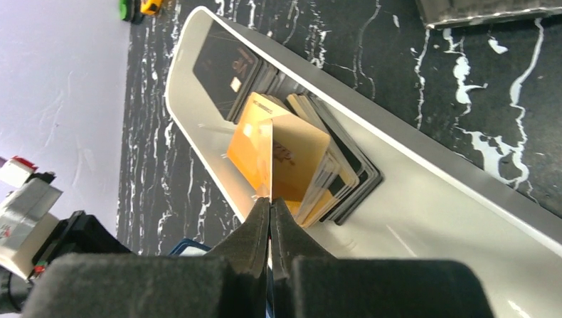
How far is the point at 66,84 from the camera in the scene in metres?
0.62

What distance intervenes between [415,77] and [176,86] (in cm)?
22.2

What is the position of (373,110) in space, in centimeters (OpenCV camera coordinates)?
(5.4, -2.8, 18.2)

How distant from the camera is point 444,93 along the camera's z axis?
0.630ft

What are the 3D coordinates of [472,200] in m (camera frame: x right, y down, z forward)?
(0.108, 0.023, 0.176)

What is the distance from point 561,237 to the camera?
0.332ft

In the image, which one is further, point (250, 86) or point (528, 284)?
point (250, 86)

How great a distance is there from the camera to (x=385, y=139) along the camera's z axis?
0.433 feet

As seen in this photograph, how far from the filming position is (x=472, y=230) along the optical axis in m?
0.17

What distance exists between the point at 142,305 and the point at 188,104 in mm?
299

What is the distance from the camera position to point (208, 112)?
31.8 centimetres

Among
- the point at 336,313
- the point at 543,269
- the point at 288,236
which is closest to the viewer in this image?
the point at 336,313

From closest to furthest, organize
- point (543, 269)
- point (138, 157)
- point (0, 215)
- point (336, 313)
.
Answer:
point (336, 313), point (543, 269), point (0, 215), point (138, 157)

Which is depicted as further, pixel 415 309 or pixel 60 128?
pixel 60 128

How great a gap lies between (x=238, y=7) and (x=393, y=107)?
0.817 ft

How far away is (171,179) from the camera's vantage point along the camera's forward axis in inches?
18.76

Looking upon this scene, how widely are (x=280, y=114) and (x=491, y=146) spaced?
0.401 feet

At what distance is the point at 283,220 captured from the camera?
0.11 meters

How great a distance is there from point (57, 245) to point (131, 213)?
37.2cm

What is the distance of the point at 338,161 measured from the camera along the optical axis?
0.648ft

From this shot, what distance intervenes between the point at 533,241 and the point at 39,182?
0.33 metres

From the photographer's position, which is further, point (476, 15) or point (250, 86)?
point (250, 86)

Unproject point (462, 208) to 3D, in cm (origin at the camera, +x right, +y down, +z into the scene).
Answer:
(10.5, 2.9, 17.9)
